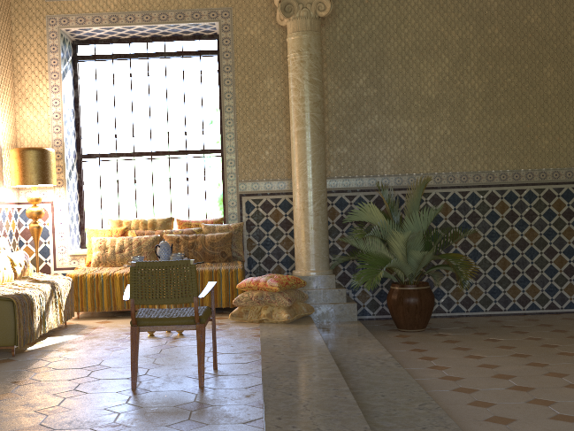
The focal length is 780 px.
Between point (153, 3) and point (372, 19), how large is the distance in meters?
3.85

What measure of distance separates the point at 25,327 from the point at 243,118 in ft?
19.5

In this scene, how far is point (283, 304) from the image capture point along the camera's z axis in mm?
11348

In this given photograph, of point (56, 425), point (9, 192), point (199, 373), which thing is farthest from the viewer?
point (9, 192)

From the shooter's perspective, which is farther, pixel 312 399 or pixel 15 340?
pixel 15 340

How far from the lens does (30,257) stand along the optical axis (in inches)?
538

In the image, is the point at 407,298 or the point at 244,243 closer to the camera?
the point at 407,298

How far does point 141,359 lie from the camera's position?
28.8 feet

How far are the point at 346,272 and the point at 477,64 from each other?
169 inches

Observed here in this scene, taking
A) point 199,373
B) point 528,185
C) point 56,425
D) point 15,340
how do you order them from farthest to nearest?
point 528,185, point 15,340, point 199,373, point 56,425

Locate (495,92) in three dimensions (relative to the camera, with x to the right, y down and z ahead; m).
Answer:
(3.63, -2.14, 13.97)

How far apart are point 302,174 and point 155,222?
2.73m

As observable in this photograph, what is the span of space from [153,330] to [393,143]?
7.50m

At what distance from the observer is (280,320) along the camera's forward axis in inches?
443

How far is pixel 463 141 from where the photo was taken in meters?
14.0

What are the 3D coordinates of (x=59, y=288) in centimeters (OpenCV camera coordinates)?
(-325, 104, 1101)

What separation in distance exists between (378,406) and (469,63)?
27.5 feet

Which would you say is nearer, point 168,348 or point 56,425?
point 56,425

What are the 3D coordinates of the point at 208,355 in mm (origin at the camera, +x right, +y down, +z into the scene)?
(-906, 1608, 8944)

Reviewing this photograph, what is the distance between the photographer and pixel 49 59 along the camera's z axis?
1364 cm

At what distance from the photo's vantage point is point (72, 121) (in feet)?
46.9

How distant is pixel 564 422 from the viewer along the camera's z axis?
7.20 meters

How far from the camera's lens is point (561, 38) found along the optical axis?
1402 cm
